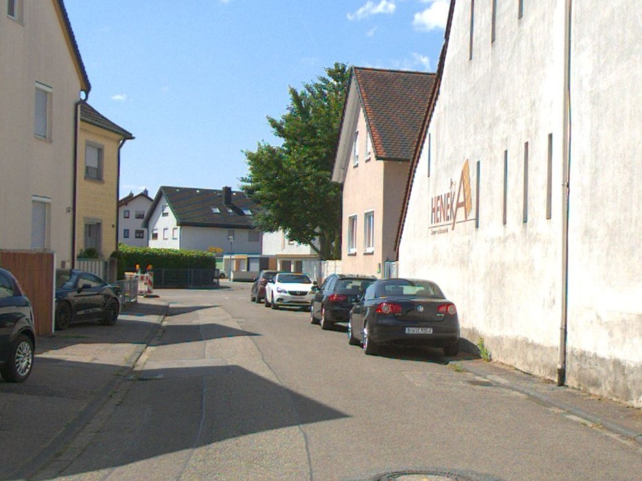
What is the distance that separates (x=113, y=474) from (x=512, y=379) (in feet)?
27.1

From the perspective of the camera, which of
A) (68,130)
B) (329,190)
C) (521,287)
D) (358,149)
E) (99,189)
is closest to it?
(521,287)

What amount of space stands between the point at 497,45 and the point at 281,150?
33.7 meters

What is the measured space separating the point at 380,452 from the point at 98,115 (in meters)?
37.2

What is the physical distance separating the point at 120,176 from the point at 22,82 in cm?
1660

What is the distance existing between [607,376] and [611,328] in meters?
0.60

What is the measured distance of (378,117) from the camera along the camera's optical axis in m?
35.3

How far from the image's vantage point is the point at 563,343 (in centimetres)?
1435

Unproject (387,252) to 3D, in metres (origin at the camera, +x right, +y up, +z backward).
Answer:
(2.18, -0.39, -34.04)

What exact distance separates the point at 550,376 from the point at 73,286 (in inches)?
549

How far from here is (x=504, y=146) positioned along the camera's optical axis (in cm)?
1797

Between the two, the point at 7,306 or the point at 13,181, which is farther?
the point at 13,181

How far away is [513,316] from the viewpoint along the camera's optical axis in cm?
1716

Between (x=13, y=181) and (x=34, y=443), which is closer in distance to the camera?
(x=34, y=443)

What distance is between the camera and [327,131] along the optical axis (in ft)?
165

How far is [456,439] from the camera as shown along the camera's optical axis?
30.2ft

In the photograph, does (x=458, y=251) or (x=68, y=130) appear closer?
(x=458, y=251)

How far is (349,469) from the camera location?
7855mm

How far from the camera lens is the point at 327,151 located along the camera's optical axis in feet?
163

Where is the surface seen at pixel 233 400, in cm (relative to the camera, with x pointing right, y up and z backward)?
(-104, -181, -1236)

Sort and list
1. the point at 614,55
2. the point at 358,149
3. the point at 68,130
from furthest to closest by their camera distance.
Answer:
the point at 358,149, the point at 68,130, the point at 614,55

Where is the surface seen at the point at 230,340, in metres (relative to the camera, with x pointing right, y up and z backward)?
(-1.92, -2.04, -22.20)

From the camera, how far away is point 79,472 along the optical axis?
8351 mm
